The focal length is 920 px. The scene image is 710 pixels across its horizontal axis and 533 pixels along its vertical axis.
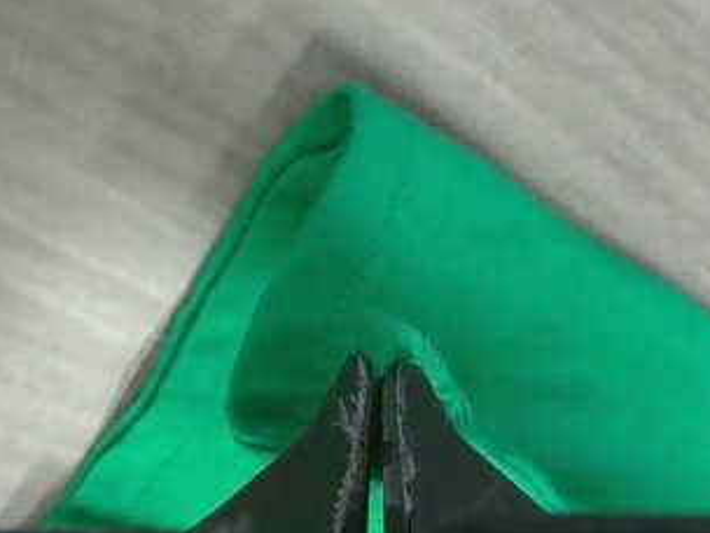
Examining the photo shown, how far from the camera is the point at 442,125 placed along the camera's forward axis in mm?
208

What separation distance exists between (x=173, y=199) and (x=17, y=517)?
0.087 meters

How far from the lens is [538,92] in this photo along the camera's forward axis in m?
0.212

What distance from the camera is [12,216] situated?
7.43 inches

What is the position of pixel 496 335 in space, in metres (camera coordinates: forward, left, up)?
(0.227, -0.035, -0.017)

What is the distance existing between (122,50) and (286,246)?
0.174 ft

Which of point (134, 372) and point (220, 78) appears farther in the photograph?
point (134, 372)

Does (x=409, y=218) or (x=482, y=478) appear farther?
(x=409, y=218)

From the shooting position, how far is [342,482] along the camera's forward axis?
92 millimetres

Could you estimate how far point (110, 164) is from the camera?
190 mm

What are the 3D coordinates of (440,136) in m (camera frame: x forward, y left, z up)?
(0.201, -0.019, 0.028)

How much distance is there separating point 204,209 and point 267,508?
0.122 meters

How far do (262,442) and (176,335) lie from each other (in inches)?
1.37

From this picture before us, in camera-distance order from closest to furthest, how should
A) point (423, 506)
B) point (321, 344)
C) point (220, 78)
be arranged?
point (423, 506), point (220, 78), point (321, 344)

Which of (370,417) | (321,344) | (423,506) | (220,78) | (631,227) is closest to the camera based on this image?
(423,506)

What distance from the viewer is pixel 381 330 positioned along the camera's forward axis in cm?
21.4

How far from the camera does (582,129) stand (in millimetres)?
220

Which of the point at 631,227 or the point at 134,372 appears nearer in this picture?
the point at 134,372

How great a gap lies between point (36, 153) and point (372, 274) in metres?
0.075

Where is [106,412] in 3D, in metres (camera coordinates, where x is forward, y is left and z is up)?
(0.214, 0.057, -0.034)

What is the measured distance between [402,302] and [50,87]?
8.9 centimetres

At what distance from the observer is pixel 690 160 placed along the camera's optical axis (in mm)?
233

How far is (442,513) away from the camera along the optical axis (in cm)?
8.3
